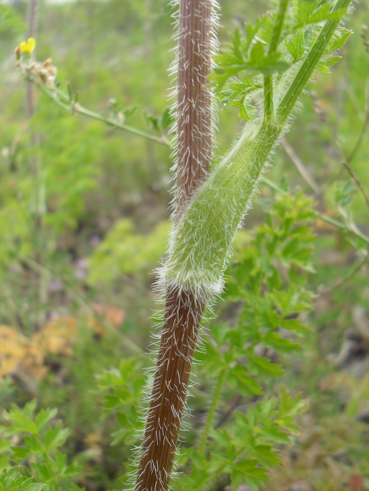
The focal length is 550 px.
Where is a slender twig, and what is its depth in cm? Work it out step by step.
Pixel: (97, 115)
Opposite edges: (28, 79), (168, 145)
Apparent size = √((168 − 28)² + (145 − 79)²) = 155 px
True size ≈ 5.2 cm
Depth = focal length × true size ÷ apparent size = 550 × 5.2 ÷ 155 = 18.5 cm
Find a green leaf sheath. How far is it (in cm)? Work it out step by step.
Pixel: (218, 212)
Opposite edges: (181, 286), (264, 122)
Apparent size = √((264 − 181)² + (286 − 122)²) = 184 px
True size ≈ 4.3 cm
Depth = focal length × true size ÷ apparent size = 550 × 4.3 ÷ 184 = 12.9 cm
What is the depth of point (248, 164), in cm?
12.5
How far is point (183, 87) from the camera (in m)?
0.129
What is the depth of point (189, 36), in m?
0.126
